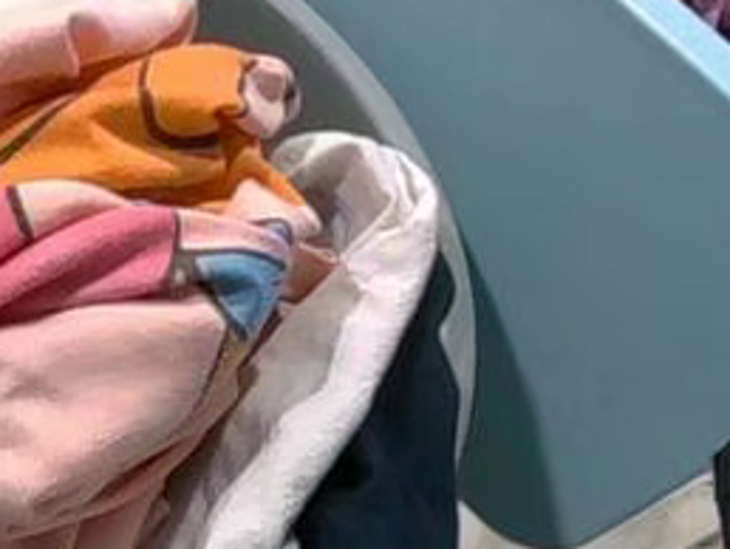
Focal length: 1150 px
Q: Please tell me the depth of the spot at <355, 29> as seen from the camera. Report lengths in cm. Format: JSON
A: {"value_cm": 42.7}
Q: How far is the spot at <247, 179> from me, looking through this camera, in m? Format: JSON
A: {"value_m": 0.260}
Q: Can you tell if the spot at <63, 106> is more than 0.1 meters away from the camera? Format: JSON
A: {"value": true}
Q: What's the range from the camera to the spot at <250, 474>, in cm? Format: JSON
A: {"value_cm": 23.9}
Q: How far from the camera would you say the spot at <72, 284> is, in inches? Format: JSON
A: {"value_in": 8.5}
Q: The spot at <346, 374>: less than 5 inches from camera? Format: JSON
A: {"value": false}
